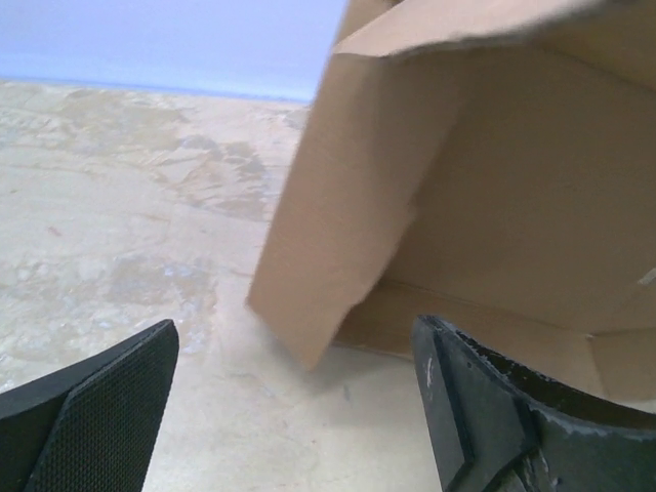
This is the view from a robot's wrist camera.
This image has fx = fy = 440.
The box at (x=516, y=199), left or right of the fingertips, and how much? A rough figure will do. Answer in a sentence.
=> With respect to the gripper tips, the lateral displacement of the box at (x=516, y=199) is 12 cm right.
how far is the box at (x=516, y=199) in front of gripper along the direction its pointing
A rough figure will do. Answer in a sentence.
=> In the pointing direction, the distance still to close between the jaws and the box at (x=516, y=199) is 12 cm.
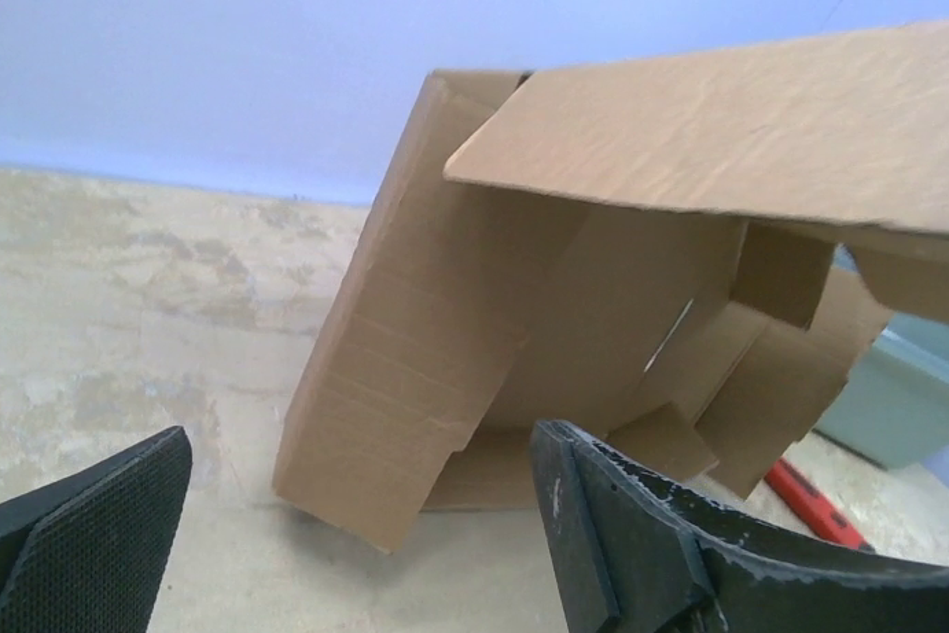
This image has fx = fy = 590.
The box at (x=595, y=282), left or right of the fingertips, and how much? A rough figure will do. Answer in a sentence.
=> With respect to the gripper tips, the lateral displacement of the box at (x=595, y=282) is 11 cm right.
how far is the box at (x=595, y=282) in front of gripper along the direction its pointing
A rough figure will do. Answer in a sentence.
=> In the pointing direction, the distance still to close between the jaws and the box at (x=595, y=282) is 15 cm.
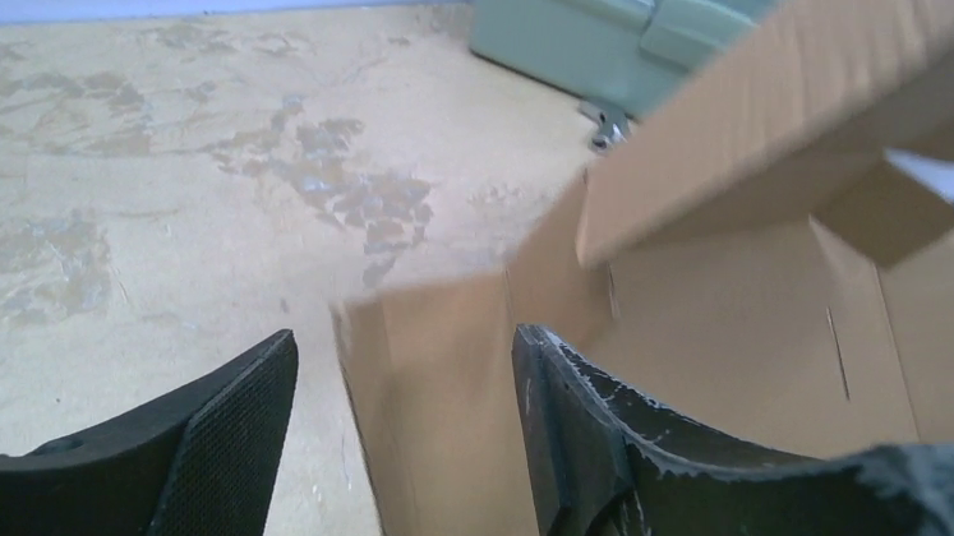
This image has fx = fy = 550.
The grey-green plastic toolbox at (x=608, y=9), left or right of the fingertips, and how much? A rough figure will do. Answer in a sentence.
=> With respect to the gripper tips, the lateral displacement of the grey-green plastic toolbox at (x=608, y=9) is 16 cm right.
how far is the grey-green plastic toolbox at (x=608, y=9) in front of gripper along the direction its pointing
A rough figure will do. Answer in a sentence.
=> In the pointing direction, the distance still to close between the jaws and the grey-green plastic toolbox at (x=608, y=9) is 41 cm.
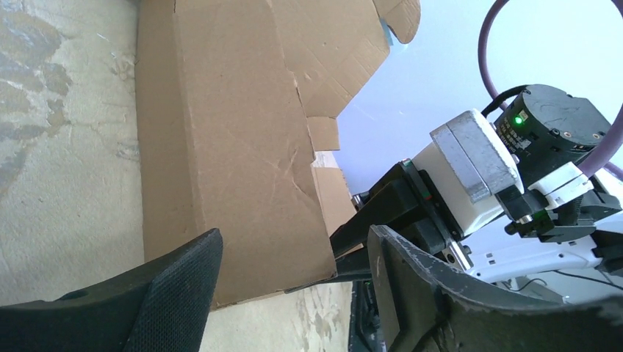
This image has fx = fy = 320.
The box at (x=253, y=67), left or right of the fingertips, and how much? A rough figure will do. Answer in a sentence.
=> With respect to the gripper tips, the lateral displacement of the box at (x=253, y=67) is 3 cm left.
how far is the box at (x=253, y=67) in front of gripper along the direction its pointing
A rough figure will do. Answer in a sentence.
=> In the pointing direction, the distance still to close between the jaws and the box at (x=253, y=67) is 11 cm.
